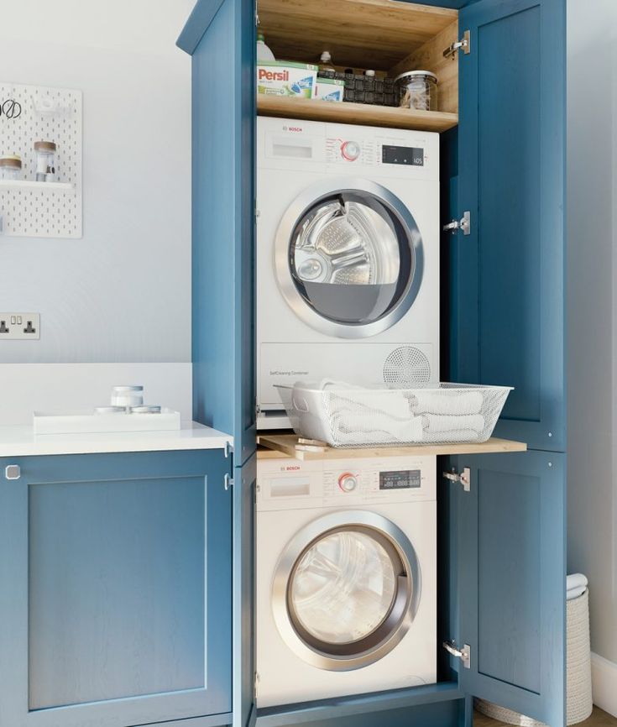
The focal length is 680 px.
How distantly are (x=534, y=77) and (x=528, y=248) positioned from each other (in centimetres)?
50

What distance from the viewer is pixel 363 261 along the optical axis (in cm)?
217

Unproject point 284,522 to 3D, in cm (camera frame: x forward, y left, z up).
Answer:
(200, 7, -46)

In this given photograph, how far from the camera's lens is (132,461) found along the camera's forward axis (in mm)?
1755

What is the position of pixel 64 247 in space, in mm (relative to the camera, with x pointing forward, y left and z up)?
(2393, 855, 407)

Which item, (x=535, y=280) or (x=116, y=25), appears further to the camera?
(x=116, y=25)

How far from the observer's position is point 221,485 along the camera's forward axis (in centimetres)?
182

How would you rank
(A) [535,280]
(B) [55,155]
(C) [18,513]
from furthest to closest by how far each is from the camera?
(B) [55,155] → (A) [535,280] → (C) [18,513]

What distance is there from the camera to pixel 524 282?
6.68 feet

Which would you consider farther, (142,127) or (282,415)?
(142,127)

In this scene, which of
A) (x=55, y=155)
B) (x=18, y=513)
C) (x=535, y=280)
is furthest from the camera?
(x=55, y=155)

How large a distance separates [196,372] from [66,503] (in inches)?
29.2

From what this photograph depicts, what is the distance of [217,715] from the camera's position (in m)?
1.83

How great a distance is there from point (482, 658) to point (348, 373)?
978 mm

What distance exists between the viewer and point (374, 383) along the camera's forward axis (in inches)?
84.5

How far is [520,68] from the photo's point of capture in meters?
2.04

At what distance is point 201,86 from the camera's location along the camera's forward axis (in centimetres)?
226

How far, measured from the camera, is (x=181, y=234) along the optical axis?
251 centimetres

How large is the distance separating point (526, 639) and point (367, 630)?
474 mm

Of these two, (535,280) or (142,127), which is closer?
(535,280)

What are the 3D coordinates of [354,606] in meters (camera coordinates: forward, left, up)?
(2.10, -0.14, -0.75)

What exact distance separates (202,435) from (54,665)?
2.22 feet

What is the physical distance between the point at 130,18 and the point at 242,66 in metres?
0.96
